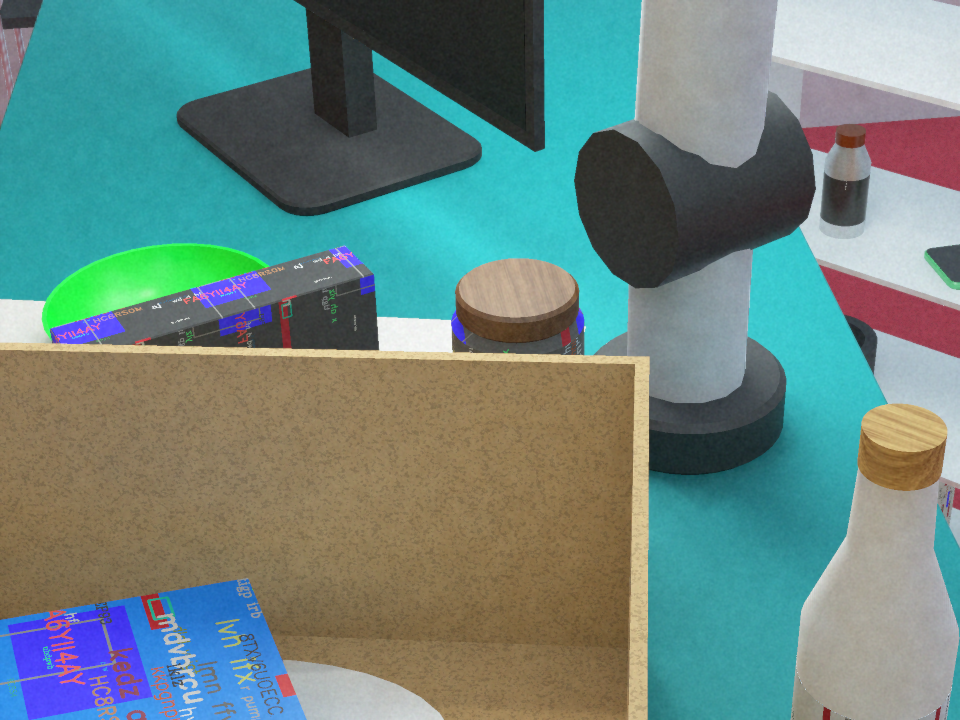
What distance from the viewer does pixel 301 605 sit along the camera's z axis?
2.849 ft

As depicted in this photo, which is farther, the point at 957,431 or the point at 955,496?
the point at 955,496

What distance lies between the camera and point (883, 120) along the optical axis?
11.414 feet

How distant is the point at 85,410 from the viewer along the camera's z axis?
0.814 meters

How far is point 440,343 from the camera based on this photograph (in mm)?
1112

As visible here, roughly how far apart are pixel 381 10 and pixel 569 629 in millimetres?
524

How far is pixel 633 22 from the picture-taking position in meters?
1.549

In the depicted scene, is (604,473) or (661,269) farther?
(661,269)

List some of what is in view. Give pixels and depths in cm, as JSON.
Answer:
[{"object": "monitor", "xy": [388, 132], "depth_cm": 135.2}]

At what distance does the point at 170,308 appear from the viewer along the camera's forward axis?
0.980m

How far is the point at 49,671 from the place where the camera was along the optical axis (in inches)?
29.63

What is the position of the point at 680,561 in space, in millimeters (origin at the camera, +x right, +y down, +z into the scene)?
(106, 106, 926)

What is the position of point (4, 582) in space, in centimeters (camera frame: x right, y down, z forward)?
(-23.7, 11.1, 87.7)

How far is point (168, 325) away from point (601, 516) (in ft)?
0.933

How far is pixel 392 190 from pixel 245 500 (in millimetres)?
492

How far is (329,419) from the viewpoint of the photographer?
80.5cm

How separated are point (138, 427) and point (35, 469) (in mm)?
60

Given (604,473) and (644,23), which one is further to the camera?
(644,23)
